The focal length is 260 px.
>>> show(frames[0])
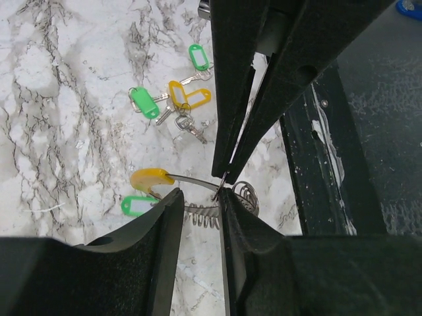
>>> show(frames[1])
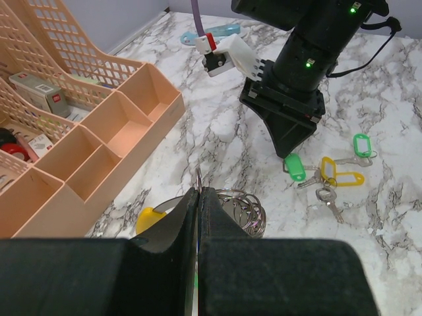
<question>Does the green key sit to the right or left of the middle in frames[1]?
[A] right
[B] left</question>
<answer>[A]</answer>
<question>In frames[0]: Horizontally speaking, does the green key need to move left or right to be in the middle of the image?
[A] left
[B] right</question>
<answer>[B]</answer>
